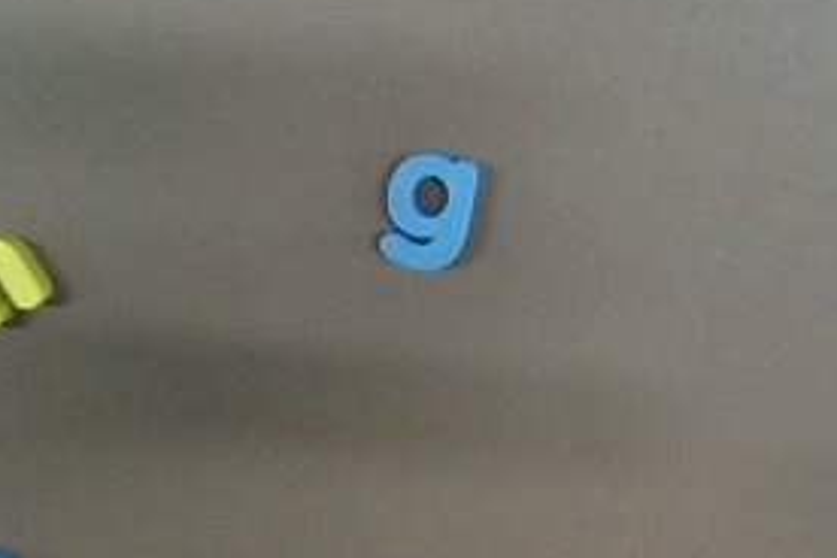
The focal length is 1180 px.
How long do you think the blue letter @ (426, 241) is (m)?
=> 0.034 m
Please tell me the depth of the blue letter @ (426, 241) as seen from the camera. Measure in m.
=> 0.332 m
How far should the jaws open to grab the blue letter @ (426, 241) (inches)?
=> 0.9 in
